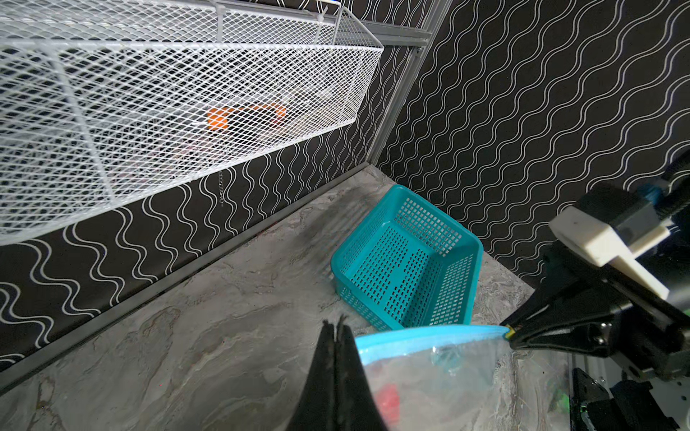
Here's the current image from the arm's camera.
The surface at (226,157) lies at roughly 22.9 centimetres from the camera.
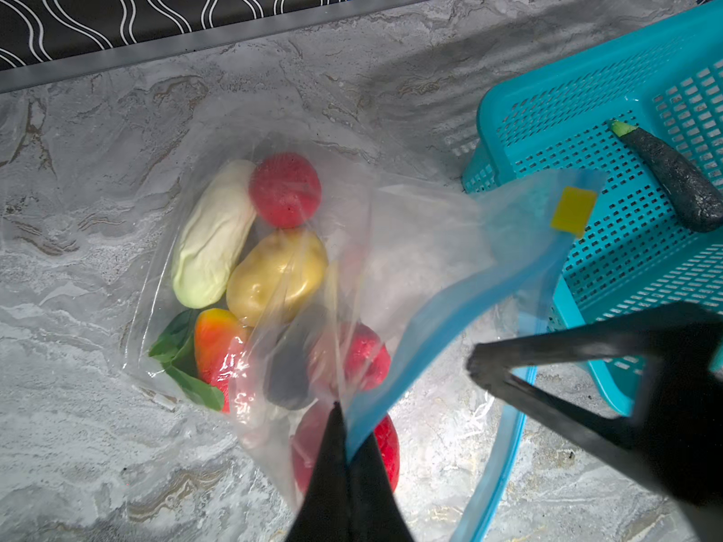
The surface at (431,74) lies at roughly 34.8 centimetres from the camera.
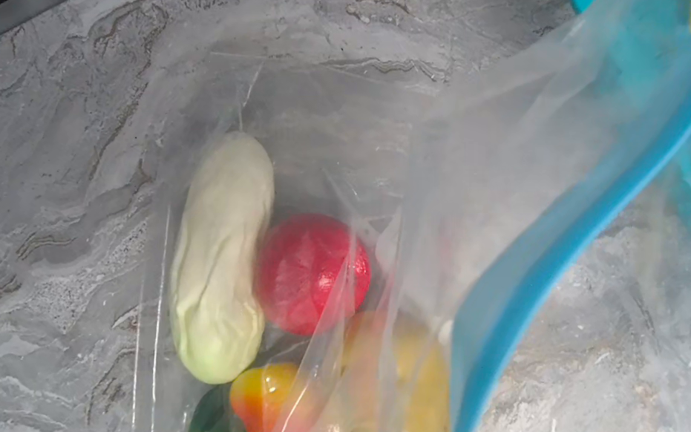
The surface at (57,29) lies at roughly 36.4 centimetres from the camera.
